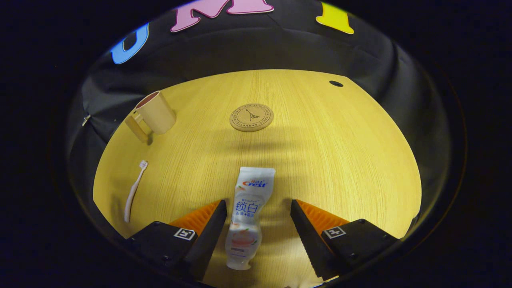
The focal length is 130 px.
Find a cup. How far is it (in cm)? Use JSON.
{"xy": [153, 110], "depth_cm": 20.9}
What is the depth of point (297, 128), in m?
0.24
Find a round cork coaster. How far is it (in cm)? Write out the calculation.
Position in the image: (251, 118)
Edge pixels: (230, 117), (273, 117)
Apparent span = 273 - 230 = 43 px
Physical span ~ 9.6 cm
Depth = focal length * physical span / apparent span = 130 * 9.6 / 43 = 29.0 cm
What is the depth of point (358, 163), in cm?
17.6
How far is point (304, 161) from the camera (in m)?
0.20
